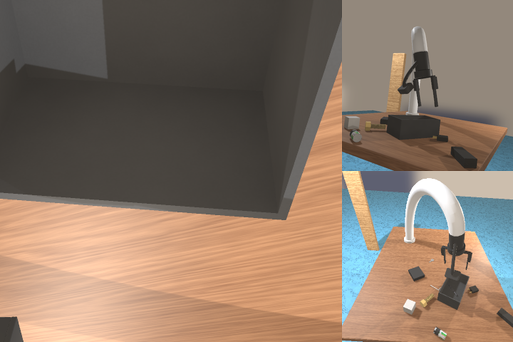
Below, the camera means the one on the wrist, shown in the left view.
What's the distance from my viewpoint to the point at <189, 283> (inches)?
12.4 inches.
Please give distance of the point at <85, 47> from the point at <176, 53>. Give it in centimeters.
3.6 centimeters.
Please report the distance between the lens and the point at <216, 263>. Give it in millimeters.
296 millimeters.
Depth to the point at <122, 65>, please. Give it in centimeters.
19.0 centimeters.
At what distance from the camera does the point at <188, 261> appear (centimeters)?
29.6 centimeters.
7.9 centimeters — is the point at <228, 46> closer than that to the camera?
No.
